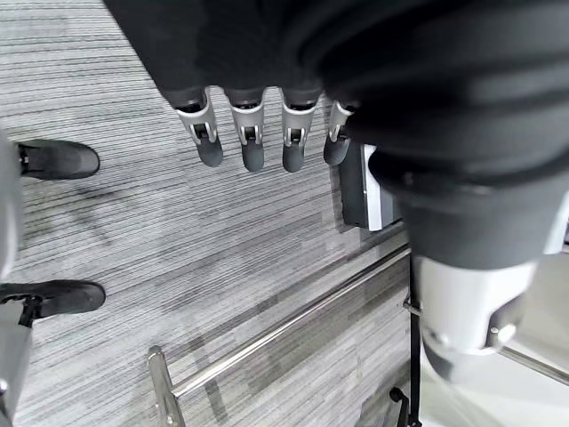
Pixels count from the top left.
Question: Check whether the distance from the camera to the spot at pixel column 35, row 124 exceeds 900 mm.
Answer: no

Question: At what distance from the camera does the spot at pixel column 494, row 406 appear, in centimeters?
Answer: roughly 104.8 cm

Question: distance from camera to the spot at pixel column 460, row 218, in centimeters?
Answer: roughly 4.3 cm

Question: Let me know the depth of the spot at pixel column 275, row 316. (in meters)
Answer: roughly 0.809 m

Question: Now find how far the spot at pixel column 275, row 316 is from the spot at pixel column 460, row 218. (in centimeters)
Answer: roughly 81.1 cm

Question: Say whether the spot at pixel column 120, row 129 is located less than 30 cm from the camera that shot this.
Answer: no

